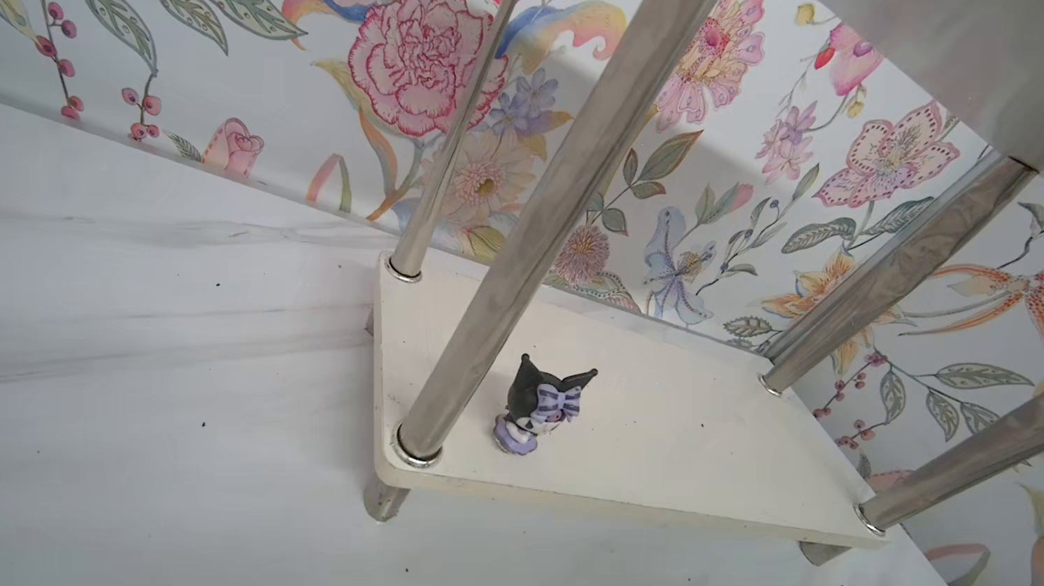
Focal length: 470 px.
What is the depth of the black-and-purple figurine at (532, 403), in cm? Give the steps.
Real span ~ 4.0 cm
Edges: (508, 393), (571, 419)
Apparent span = sqrt((571 - 508)**2 + (419 - 393)**2) = 68 px
Distance from the camera = focal length * real span / apparent span = 470 * 4.0 / 68 = 27.6 cm
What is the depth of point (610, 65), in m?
0.15
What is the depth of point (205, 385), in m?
0.31
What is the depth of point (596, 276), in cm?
70.4
